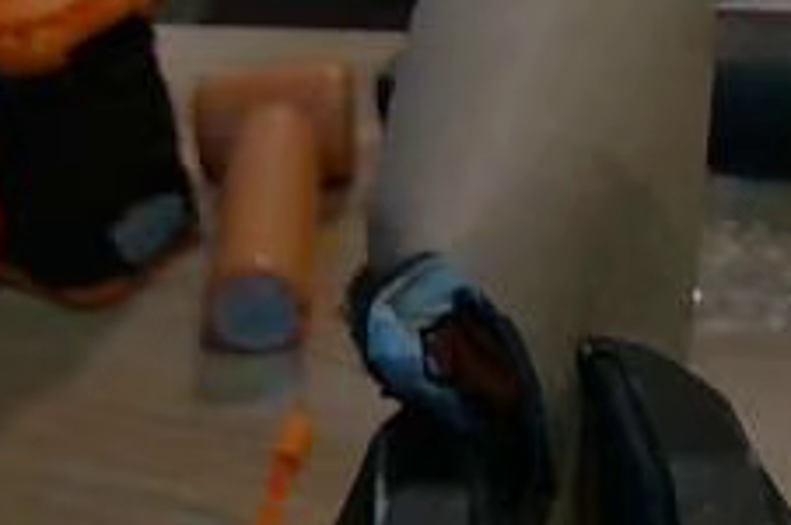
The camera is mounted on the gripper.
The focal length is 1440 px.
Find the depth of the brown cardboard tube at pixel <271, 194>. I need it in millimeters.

417 millimeters

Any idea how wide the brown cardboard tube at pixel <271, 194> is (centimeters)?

2.6 centimeters

